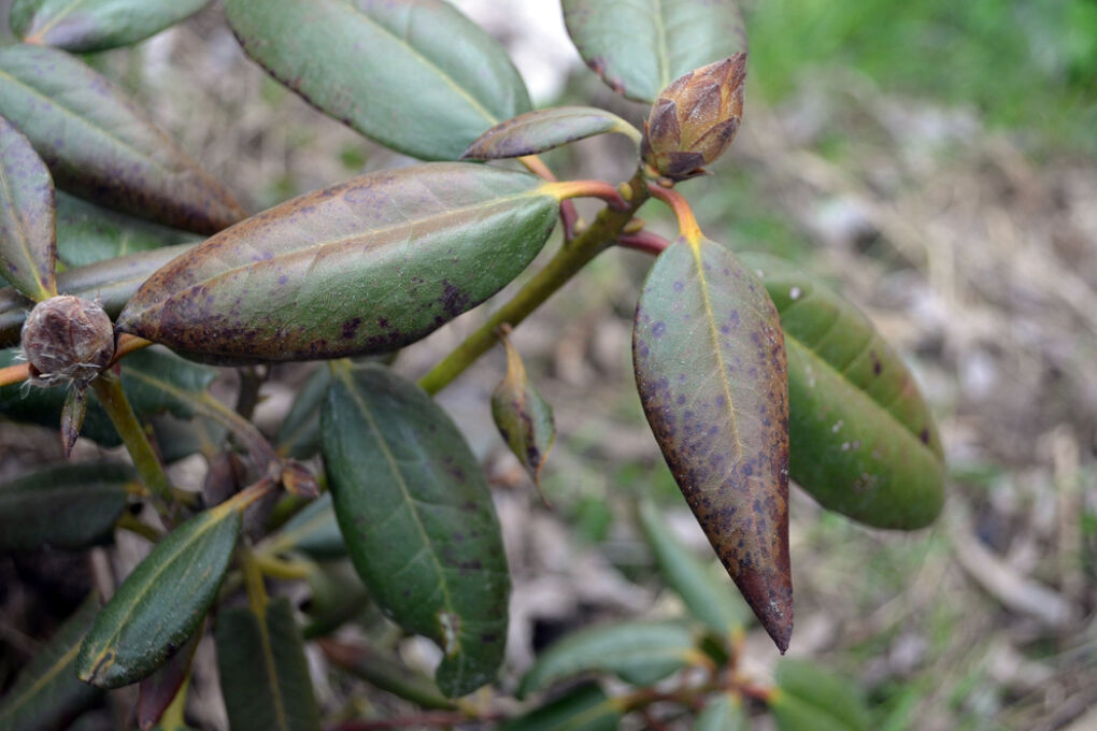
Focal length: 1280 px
The picture puts the green stem near <540, 286> at a depth of 27 centimetres.
The depth of pixel <346, 462> minus the depth of the leaf with brown edge near <347, 264> comes out to 5 centimetres.
Measured from the camera, pixel <77, 79> is 27 centimetres away.
